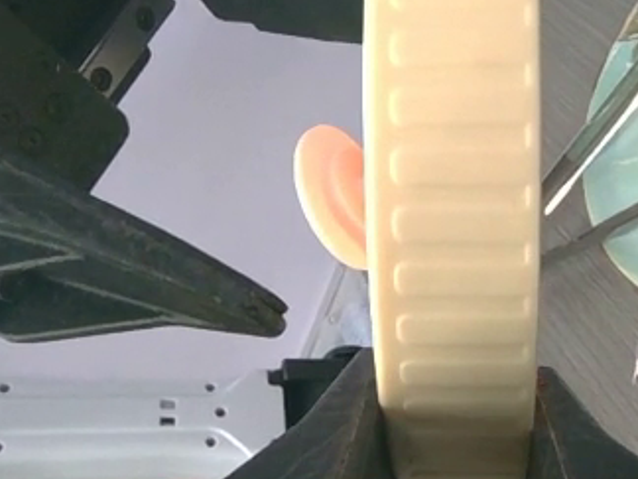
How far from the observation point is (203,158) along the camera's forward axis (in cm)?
78.5

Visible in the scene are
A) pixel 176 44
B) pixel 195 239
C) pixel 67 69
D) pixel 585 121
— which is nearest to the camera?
pixel 67 69

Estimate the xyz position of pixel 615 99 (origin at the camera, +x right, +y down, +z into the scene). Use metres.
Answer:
(0.174, -0.083, 0.484)

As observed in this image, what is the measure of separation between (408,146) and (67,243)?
0.08m

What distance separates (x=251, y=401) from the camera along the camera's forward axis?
51.4 cm

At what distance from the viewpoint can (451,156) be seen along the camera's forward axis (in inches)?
3.86

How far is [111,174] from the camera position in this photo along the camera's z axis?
777 millimetres

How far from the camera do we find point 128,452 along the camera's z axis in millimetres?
489

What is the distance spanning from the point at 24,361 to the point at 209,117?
29.2cm

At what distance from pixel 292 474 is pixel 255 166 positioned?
71.5cm

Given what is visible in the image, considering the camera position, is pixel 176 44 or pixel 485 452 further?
pixel 176 44

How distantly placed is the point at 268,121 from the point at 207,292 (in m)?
0.64

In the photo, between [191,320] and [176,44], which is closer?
[191,320]

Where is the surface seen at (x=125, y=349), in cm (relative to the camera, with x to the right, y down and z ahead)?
(-18.0, 10.7, 86.0)

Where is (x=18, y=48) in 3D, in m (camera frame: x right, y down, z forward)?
(-0.064, -0.042, 0.203)

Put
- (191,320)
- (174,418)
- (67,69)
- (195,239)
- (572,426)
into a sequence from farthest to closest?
(195,239)
(174,418)
(67,69)
(191,320)
(572,426)

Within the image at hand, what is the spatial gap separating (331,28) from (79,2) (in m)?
0.07

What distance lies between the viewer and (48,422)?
1.605 ft

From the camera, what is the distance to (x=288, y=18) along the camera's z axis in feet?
0.66

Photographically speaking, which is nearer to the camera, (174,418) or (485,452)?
(485,452)

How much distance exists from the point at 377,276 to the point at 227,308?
5.6cm

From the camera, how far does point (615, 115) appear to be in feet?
1.58

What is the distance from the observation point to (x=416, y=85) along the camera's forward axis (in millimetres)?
98
